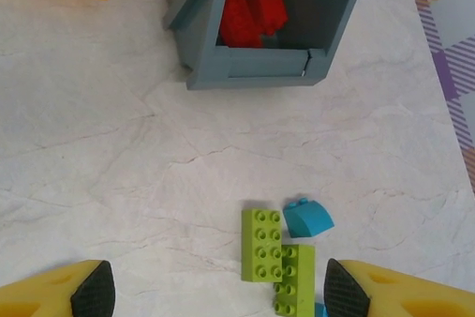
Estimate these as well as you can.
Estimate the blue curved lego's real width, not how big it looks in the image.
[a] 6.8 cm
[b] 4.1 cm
[b]
